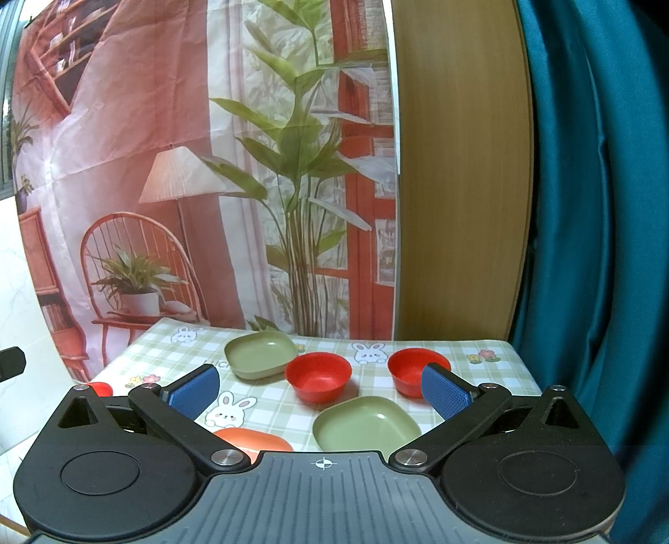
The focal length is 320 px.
Q: To reach the red bowl at <319, 376>, which way would the green checked cloth at <172, 348> need to slide across the image, right or left?
a. right
b. left
A: a
Q: Would the red bowl at <319, 376> turn out too wide for fingers spreading to 10 in?
a. Yes
b. No
A: b
